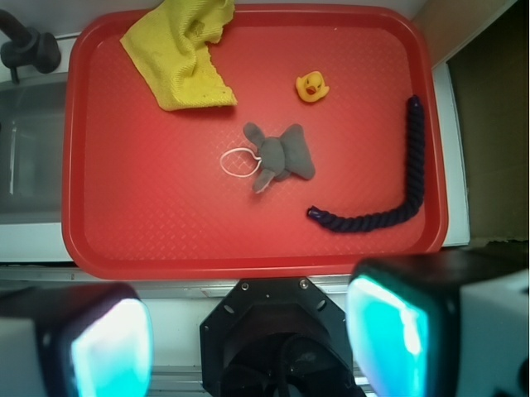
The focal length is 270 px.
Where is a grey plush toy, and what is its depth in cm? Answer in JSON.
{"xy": [286, 153], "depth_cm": 26.0}
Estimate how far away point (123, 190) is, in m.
0.29
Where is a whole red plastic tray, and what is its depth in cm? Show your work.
Pixel: (150, 224)
Edge pixels: (64, 145), (439, 135)
Span in the image = sqrt((439 - 64)**2 + (145 - 135)**2) = 375 px
True span ~ 40.0 cm
Distance from the camera = focal length * true span / span in the image = 270 * 40.0 / 375 = 28.8 cm
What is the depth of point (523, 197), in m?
0.23
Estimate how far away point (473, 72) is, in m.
0.27
